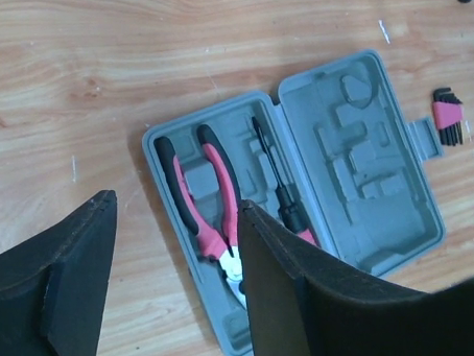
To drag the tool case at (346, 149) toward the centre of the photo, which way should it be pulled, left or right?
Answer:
left
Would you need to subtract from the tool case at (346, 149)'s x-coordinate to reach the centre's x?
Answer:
yes
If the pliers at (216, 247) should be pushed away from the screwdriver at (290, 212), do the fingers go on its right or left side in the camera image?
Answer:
right
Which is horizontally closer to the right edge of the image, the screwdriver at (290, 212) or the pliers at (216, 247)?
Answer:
the screwdriver
